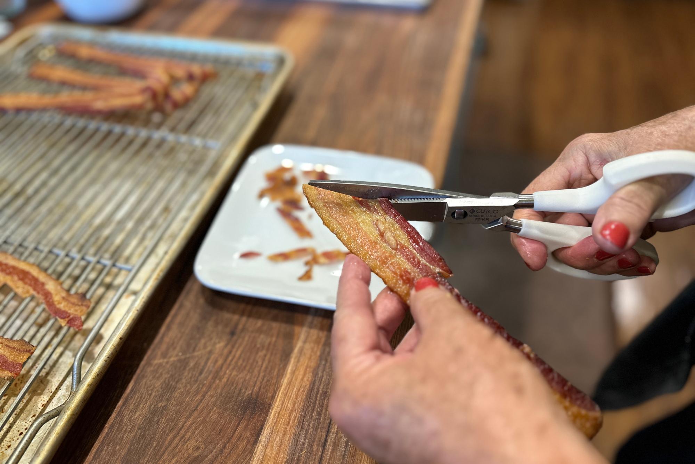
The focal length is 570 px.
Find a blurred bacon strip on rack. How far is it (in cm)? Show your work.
Pixel: (138, 61)
Edge pixels: (56, 47), (214, 75)
Size in pixels = sqrt((214 - 56)^2 + (75 - 47)^2) = 160 px
Real size ≈ 16.1 cm
Depth = focal length * real size / size in pixels = 570 * 16.1 / 160 = 57.4 cm
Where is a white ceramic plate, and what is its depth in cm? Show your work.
Pixel: (278, 237)
Edge pixels: (201, 281), (407, 162)
Size in pixels = sqrt((407 - 201)^2 + (281 - 162)^2) = 238 px
Real size ≈ 17.1 cm
Depth = focal length * real size / size in pixels = 570 * 17.1 / 238 = 41.0 cm
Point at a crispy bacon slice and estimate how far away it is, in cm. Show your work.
Pixel: (419, 262)
Edge pixels: (305, 185), (601, 421)
Size in pixels = sqrt((601 - 305)^2 + (421 - 185)^2) = 379 px
Real size ≈ 21.9 cm
Depth = focal length * real size / size in pixels = 570 * 21.9 / 379 = 32.9 cm
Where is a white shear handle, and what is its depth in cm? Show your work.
Pixel: (570, 239)
Edge pixels: (520, 232), (657, 262)
Size in pixels = sqrt((657 - 520)^2 + (262 - 232)^2) = 140 px
Real size ≈ 8.2 cm
Depth = focal length * real size / size in pixels = 570 * 8.2 / 140 = 33.4 cm
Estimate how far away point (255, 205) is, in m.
0.428
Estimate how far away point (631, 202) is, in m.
0.279
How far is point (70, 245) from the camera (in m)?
0.400
